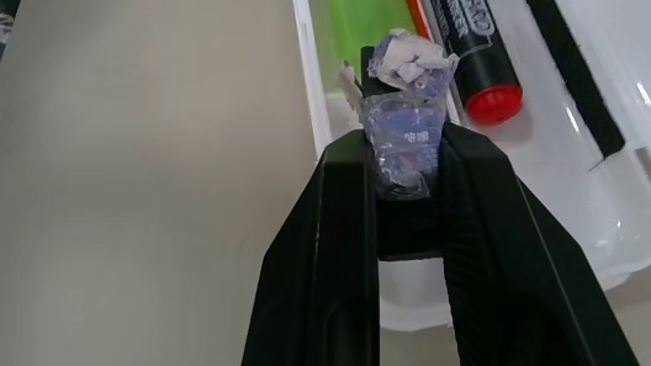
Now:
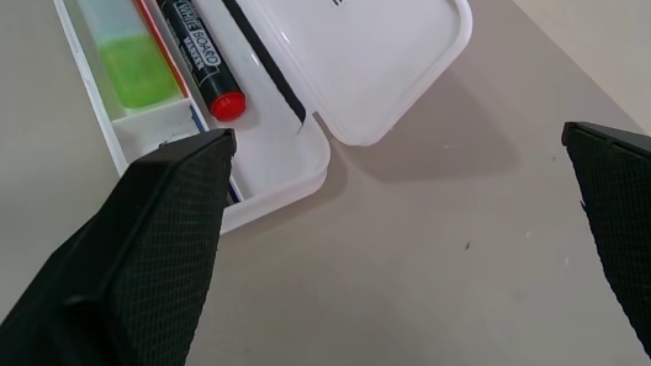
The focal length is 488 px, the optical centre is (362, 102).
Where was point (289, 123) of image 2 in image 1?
[576, 148]
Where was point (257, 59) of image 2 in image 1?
[537, 34]
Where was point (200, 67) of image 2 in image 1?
[462, 32]
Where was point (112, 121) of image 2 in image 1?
[327, 92]
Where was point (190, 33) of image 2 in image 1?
out of view
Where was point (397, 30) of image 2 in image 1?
out of view
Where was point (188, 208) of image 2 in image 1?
on the gripper
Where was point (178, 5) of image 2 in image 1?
out of view
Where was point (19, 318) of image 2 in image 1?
on the gripper
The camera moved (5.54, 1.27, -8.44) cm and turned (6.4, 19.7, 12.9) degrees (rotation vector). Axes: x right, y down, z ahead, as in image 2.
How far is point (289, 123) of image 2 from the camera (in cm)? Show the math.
In image 1: (576, 148)
Lens distortion: small
Without the rotation = (576, 148) rotated by (-6.4, -19.7, -12.9) degrees = (409, 170)
Disparity in x = 409 - 289 = 120 px
Pixels from centre = 409 - 362 = 47 px
Depth = (focal length * move right - pixels from centre * move ahead) / disparity = (488 * 5.54 - 47 * (-8.44)) / 120 = (2703.52 - (-396.68)) / 120 = 3100.2 / 120 = 25.8 cm
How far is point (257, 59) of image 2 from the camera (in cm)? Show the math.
In image 1: (537, 34)
Lens distortion: small
Without the rotation = (537, 34) rotated by (-6.4, -19.7, -12.9) degrees = (350, 75)
Disparity in x = 350 - 257 = 93 px
Pixels from centre = 350 - 362 = -12 px
Depth = (focal length * move right - pixels from centre * move ahead) / disparity = (488 * 5.54 - (-12) * (-8.44)) / 93 = (2703.52 - 101.28) / 93 = 2602.24 / 93 = 28.0 cm
